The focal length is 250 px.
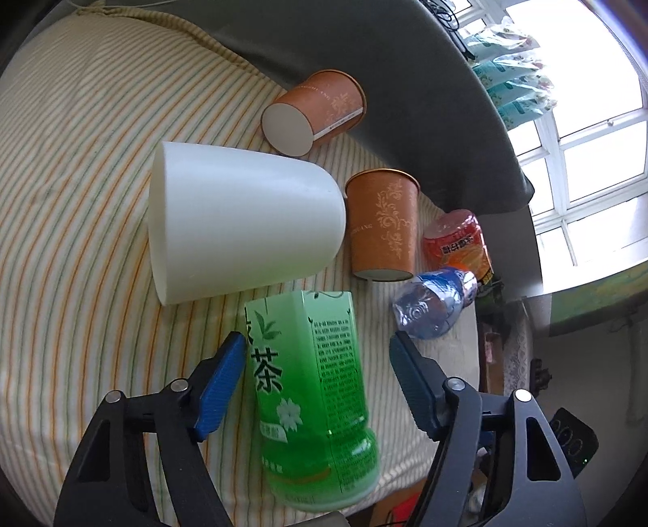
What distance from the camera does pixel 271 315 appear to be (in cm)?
11.0

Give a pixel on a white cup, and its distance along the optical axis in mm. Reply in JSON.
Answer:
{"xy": [243, 221], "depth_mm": 88}

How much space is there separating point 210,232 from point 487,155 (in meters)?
0.45

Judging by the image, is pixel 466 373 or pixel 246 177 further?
pixel 466 373

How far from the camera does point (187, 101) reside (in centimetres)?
15.0

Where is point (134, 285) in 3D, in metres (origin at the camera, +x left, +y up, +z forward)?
(0.099, -0.008, 0.107)

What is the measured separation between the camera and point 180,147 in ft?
0.25

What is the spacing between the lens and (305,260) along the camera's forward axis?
123 millimetres

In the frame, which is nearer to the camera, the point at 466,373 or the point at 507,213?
the point at 466,373

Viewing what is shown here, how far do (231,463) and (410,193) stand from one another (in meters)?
0.24

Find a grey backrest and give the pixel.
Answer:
(364,52)

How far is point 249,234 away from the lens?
91 millimetres

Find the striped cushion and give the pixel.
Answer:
[72, 170]

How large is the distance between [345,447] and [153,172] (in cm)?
16.0

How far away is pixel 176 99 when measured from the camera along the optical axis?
0.469 ft

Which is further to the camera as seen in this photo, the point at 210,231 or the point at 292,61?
the point at 292,61

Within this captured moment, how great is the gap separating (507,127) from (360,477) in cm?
68.2

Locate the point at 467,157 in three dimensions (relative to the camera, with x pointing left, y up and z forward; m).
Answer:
(-0.257, 0.194, 0.344)

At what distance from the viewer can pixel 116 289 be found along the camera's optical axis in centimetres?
9.9

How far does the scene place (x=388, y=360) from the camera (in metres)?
0.22
